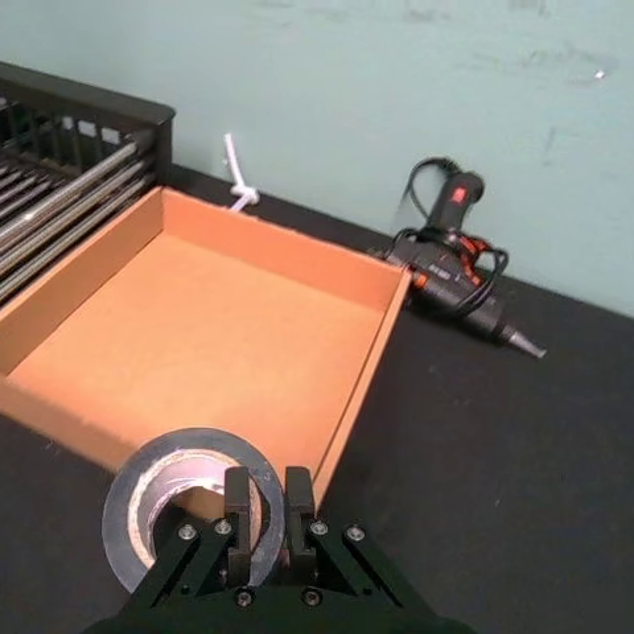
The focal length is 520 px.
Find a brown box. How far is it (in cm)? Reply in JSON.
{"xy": [197, 313], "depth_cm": 35.8}
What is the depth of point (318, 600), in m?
0.12
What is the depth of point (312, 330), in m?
0.35
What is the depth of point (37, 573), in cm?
23.0
